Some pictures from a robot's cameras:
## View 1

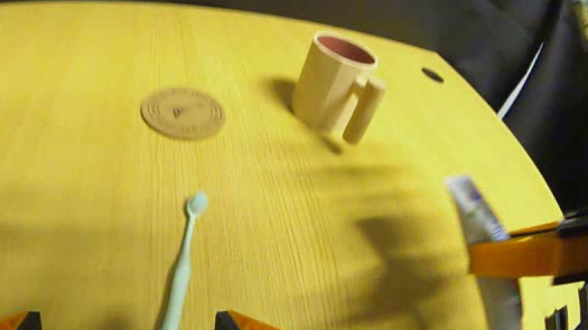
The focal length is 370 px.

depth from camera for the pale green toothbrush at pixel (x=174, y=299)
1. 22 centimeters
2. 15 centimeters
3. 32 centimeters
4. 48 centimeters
1.
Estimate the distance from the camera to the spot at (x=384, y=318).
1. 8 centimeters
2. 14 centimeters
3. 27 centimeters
3.
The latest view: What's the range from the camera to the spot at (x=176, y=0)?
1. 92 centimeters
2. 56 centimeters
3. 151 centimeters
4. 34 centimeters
2.
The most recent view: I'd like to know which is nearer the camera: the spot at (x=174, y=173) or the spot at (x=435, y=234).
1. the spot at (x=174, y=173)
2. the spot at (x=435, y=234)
1.
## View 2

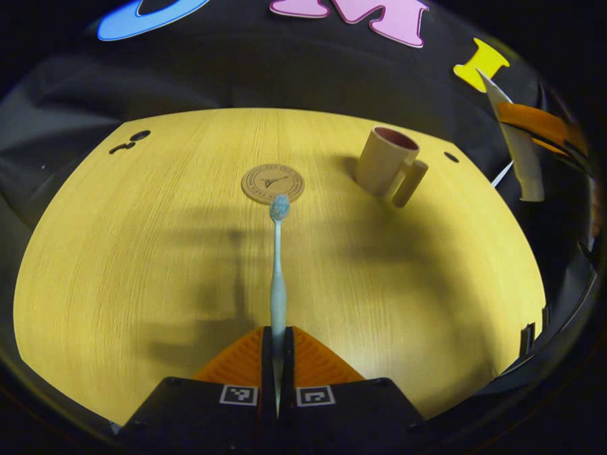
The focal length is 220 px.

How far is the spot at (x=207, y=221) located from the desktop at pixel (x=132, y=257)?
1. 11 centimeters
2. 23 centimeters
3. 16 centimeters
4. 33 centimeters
1.
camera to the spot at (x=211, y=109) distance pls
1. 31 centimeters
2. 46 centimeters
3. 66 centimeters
2.
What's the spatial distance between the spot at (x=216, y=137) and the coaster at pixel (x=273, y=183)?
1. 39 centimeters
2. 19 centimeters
2.
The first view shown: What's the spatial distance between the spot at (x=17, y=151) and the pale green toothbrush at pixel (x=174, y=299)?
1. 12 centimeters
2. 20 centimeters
2.
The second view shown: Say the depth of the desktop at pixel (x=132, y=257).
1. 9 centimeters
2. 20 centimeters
2.
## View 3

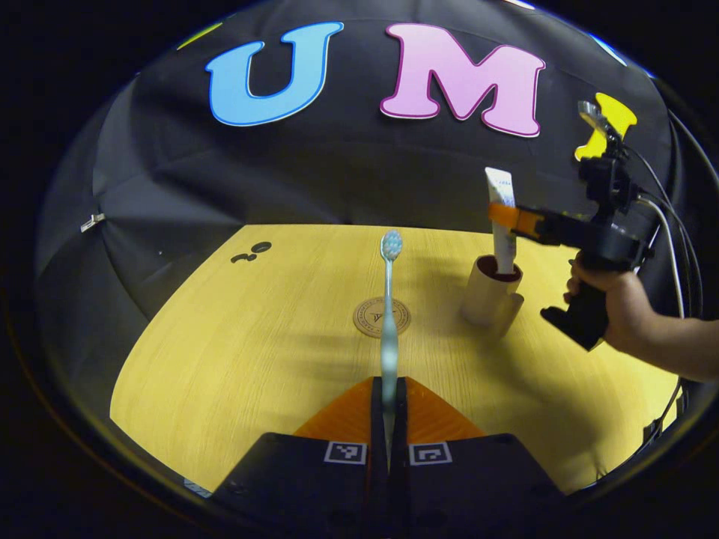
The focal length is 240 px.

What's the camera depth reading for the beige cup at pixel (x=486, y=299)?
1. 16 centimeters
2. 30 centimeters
2.
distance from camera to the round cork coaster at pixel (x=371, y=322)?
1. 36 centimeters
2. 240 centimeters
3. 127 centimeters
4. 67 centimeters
1.
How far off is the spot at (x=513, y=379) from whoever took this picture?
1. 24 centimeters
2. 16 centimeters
1.
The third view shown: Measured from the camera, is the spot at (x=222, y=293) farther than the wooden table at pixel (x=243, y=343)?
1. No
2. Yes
2.
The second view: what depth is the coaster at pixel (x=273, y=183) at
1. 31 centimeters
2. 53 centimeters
1.
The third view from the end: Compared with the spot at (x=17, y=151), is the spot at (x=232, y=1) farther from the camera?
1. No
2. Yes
2.
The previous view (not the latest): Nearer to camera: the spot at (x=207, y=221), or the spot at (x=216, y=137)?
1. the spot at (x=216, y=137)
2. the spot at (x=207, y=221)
2.
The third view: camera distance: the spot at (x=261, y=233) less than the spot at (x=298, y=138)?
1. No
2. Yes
1.
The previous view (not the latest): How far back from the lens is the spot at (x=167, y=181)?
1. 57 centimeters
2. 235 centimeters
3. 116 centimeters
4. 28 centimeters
4.
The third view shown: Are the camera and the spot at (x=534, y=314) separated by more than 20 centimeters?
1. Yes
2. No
1.
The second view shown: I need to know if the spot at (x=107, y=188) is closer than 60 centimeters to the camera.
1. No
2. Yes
2.
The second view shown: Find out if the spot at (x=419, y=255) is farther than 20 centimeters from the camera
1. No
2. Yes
2.
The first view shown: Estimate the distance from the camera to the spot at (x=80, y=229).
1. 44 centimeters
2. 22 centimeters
2.
